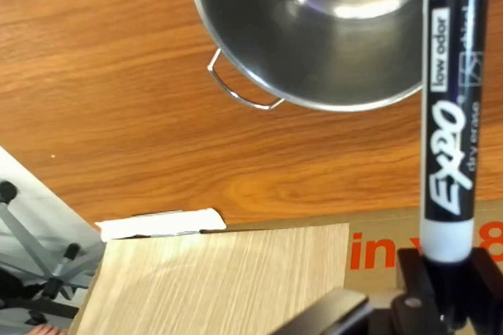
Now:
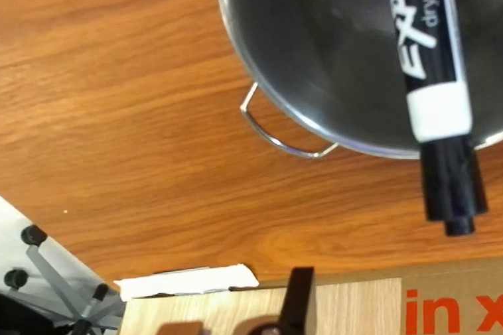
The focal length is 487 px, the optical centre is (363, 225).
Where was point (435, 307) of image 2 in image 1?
[376, 247]
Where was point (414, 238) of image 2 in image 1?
[358, 187]
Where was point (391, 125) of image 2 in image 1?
[328, 86]
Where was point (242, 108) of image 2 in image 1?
[209, 68]
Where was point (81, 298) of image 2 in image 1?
[53, 256]
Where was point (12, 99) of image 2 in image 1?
[10, 53]
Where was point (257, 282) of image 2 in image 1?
[224, 225]
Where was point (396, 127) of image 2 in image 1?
[332, 88]
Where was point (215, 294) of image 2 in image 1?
[187, 236]
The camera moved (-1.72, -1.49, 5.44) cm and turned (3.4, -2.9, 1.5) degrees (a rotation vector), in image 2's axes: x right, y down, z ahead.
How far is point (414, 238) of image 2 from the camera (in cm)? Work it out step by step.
Match in image 1: (358, 187)
Lens distortion: small
Without the rotation = (358, 187) rotated by (-3.4, 2.9, -1.5) degrees = (382, 216)
Parallax in x = 382 - 414 = -32 px
Pixels from centre = 382 - 363 = 19 px
Depth = (focal length * move right - pixels from centre * move ahead) / parallax = (487 * (-1.72) - 19 * 5.44) / (-32) = (-837.64 - 103.36) / (-32) = -941 / (-32) = 29.4 cm
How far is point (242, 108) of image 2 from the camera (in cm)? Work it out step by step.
Match in image 1: (209, 68)
Lens distortion: small
Without the rotation = (209, 68) rotated by (-3.4, 2.9, -1.5) degrees = (234, 105)
Parallax in x = 234 - 242 = -8 px, too small to triangulate
Depth: about 22.9 cm
